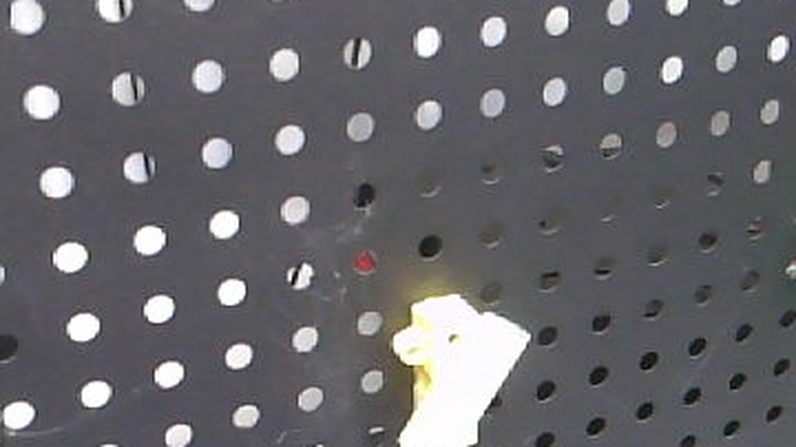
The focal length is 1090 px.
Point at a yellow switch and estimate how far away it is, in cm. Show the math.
Location: (456, 370)
Edge pixels: (394, 353), (488, 403)
Size in pixels = √((488 − 394)² + (403 − 353)²) = 106 px
Actual size ≈ 2.5 cm
Depth = focal length × actual size ÷ size in pixels = 1090 × 2.5 ÷ 106 = 25.7 cm
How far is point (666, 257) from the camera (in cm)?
28.1
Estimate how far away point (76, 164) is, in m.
0.21
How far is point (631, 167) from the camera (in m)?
0.26
